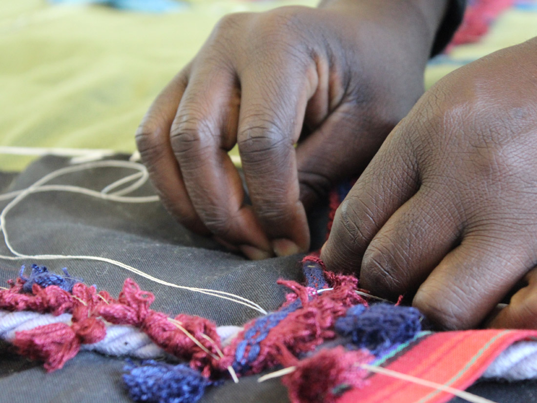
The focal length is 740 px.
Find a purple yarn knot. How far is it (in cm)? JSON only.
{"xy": [47, 279], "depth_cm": 25.7}
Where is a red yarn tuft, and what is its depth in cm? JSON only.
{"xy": [163, 327], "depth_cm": 24.0}
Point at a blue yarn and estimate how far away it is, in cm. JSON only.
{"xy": [379, 326], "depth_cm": 22.2}
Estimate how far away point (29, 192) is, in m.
0.38
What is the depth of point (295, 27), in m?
0.32
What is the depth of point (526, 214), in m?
0.23
